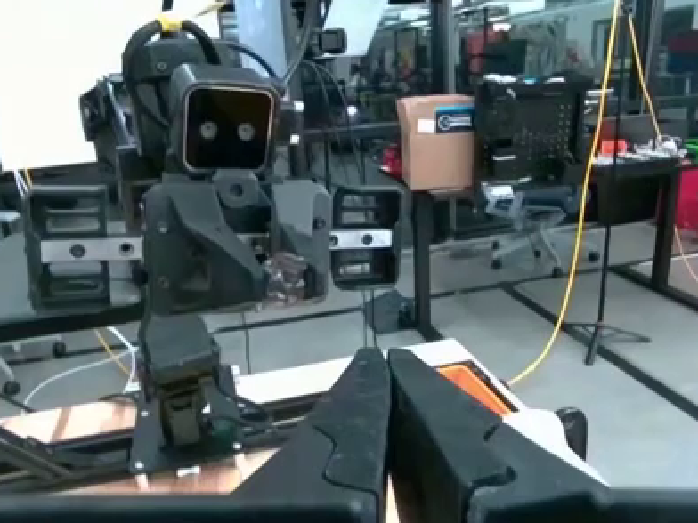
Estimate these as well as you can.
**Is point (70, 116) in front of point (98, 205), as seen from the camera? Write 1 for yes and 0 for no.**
0

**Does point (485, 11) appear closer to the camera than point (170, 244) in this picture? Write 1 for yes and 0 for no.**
0

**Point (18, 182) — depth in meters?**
2.85 metres

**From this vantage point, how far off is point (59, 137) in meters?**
2.84 metres

